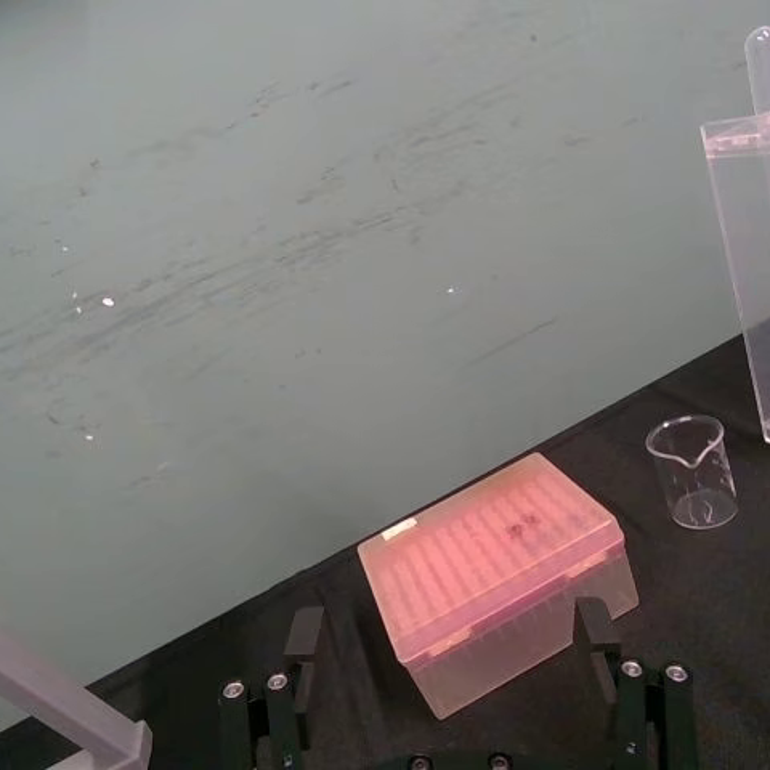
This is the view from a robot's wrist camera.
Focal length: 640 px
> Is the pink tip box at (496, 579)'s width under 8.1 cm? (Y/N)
N.
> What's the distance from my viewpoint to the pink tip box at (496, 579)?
Maybe 28.5 cm.
